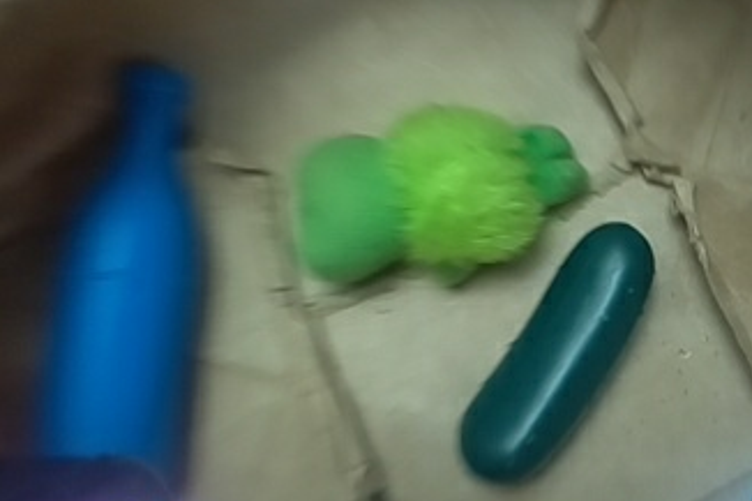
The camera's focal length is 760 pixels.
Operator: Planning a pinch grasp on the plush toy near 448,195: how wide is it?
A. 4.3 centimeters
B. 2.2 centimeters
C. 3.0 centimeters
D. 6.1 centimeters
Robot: A.
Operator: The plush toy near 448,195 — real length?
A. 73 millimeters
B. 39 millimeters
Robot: A.
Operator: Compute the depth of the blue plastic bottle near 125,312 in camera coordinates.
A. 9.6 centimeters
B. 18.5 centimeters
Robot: B.
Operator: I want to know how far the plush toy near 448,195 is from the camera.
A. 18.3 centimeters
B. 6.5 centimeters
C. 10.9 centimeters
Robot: A.
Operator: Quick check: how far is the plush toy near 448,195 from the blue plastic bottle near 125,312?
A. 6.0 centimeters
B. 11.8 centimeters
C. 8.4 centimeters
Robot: C.
